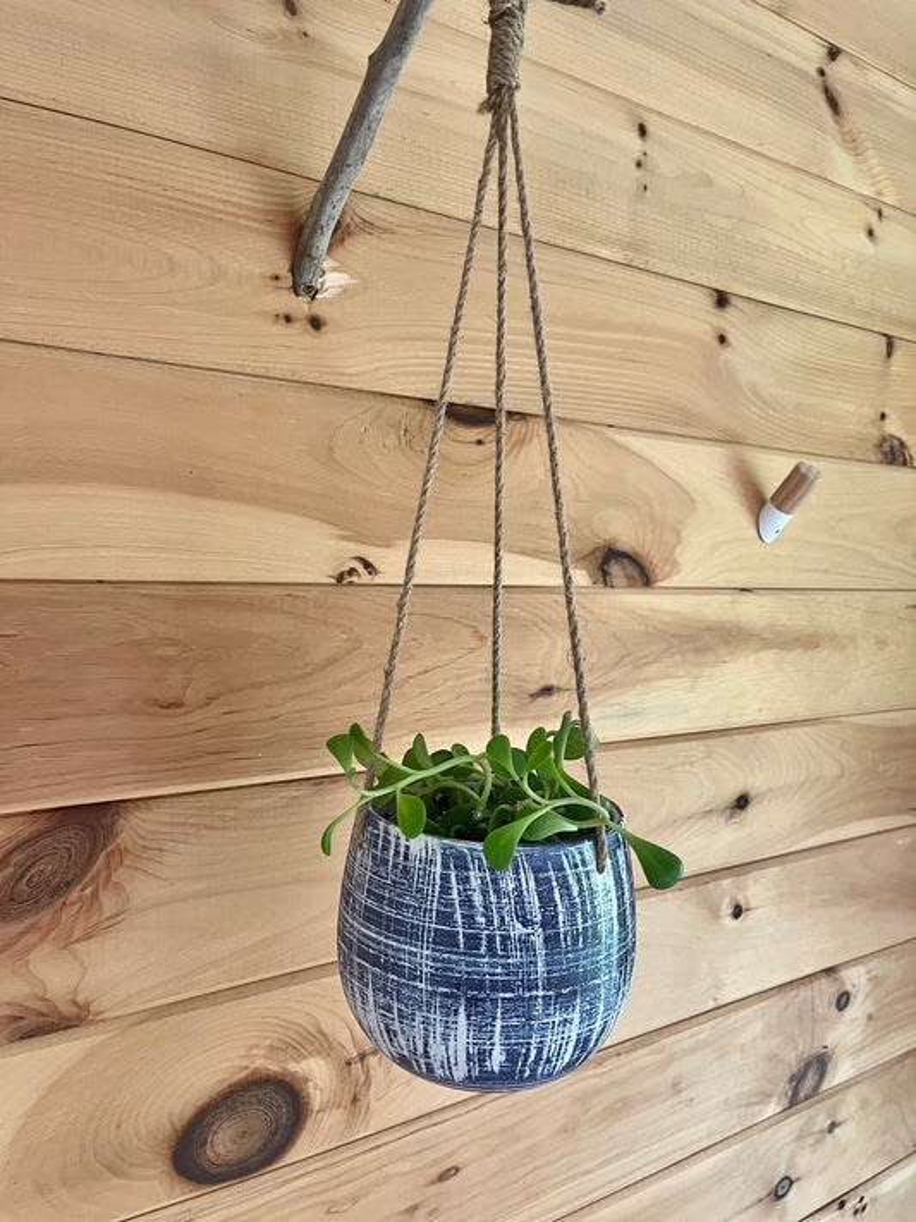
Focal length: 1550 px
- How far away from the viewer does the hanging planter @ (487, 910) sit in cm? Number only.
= 81.9
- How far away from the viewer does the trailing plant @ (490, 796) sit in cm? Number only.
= 88.3
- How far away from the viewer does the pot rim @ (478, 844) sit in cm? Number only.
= 82.9
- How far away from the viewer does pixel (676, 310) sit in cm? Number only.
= 121.3
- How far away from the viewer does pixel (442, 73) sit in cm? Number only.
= 105.8
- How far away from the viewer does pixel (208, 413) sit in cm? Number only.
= 98.0
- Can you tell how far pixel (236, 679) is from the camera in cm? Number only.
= 100.2
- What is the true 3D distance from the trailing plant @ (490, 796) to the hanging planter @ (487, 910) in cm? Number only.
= 8.3
